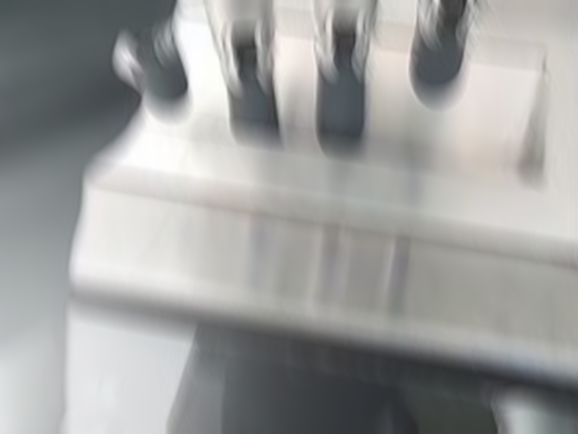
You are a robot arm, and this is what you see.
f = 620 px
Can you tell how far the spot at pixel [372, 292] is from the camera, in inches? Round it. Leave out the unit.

5

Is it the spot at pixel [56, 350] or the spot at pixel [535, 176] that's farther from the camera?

spot at pixel [535, 176]

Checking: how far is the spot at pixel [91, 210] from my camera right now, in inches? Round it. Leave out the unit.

6

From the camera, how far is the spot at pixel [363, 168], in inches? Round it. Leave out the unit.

6

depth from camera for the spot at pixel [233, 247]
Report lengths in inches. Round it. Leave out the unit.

6

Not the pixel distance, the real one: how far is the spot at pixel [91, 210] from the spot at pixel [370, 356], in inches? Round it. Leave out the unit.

3

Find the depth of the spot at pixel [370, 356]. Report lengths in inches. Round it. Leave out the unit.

6

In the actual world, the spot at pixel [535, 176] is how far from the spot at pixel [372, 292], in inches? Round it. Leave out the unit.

2

